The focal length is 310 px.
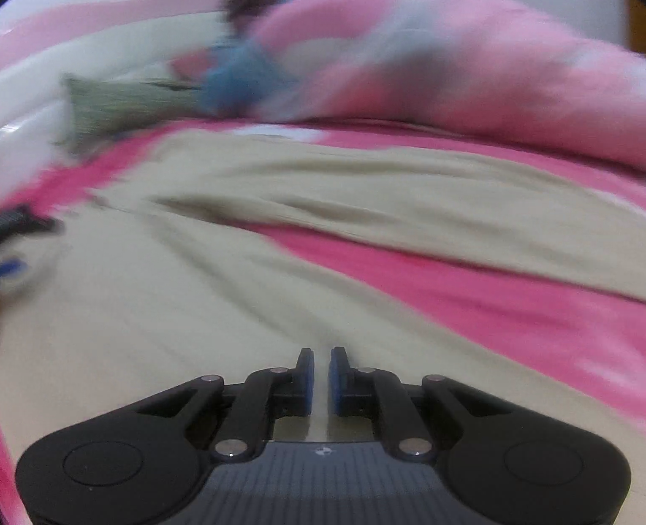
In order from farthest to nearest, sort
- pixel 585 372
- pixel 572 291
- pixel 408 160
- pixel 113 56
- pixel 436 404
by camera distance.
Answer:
pixel 113 56
pixel 408 160
pixel 572 291
pixel 585 372
pixel 436 404

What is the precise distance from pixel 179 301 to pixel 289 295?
2.80 inches

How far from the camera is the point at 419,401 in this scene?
3.15 inches

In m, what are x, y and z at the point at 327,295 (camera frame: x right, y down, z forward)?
(0.002, 0.018, 0.172)

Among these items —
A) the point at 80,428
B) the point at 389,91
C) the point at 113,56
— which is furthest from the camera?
the point at 113,56

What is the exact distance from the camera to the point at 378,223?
24.9 centimetres

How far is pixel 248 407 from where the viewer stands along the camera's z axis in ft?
0.232

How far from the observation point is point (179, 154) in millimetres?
419

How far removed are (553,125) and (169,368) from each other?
1.821ft

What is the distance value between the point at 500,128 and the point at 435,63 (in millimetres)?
144

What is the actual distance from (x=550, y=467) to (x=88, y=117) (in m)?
0.892

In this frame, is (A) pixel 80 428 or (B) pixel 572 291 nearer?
(A) pixel 80 428

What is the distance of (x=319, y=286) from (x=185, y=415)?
120 millimetres

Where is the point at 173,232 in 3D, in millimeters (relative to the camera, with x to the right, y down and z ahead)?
(-121, -26, 237)

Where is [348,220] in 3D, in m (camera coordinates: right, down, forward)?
(0.020, -0.033, 0.246)

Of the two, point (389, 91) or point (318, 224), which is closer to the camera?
point (318, 224)

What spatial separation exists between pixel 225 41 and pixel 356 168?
107.4cm

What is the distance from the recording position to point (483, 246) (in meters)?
0.232

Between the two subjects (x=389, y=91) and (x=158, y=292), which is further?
(x=389, y=91)

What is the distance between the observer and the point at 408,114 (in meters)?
0.463

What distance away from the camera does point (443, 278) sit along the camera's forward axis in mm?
202

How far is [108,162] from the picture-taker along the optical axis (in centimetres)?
54.1

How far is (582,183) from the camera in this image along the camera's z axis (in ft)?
1.073
